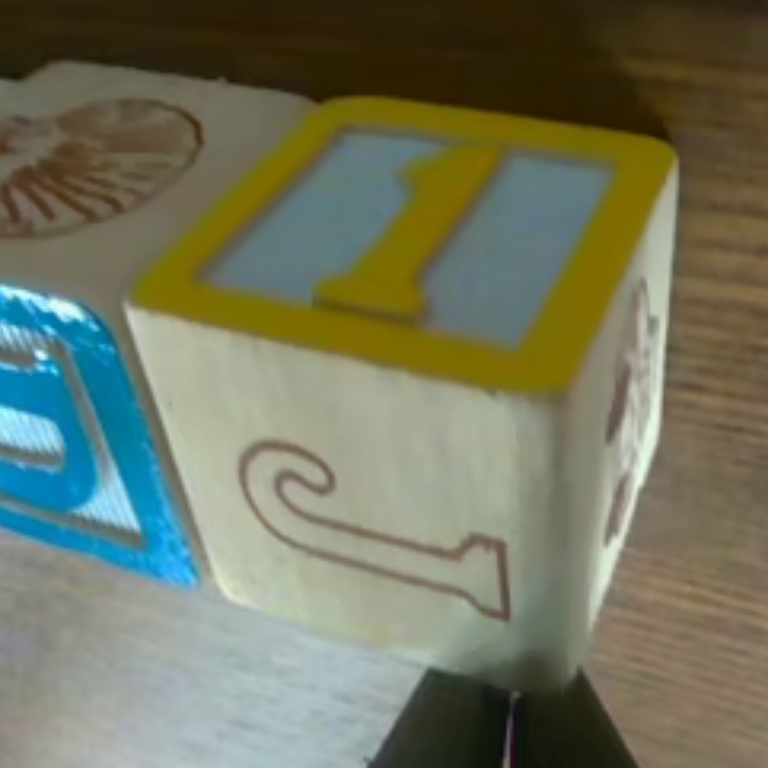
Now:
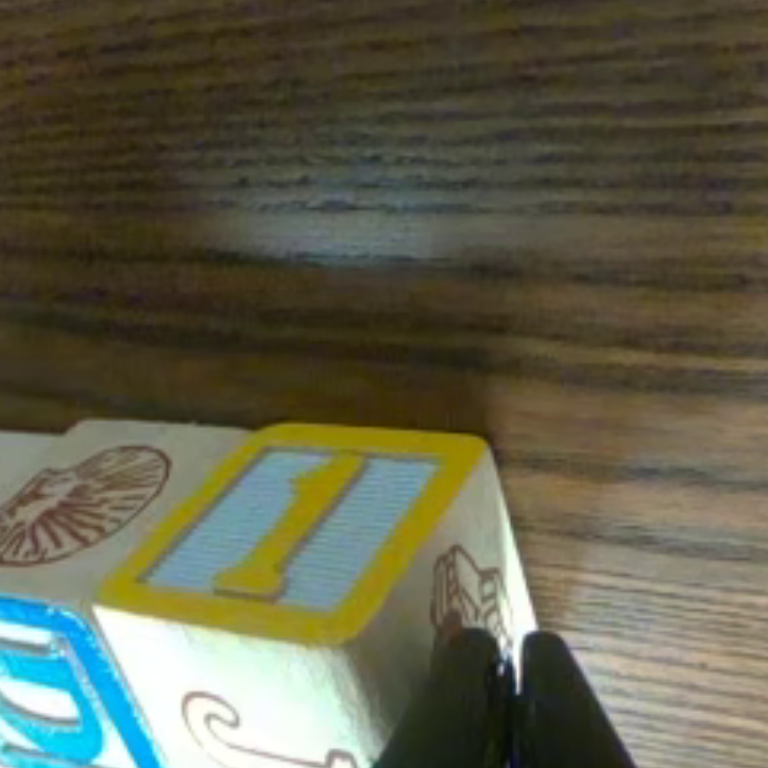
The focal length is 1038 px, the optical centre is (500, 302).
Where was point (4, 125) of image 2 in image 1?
out of view
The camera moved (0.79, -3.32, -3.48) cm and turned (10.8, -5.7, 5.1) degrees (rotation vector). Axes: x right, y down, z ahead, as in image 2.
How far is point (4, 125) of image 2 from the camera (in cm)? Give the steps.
Same point in image 1: out of view, so can't triangulate
Depth by eye ≈ 11.3 cm
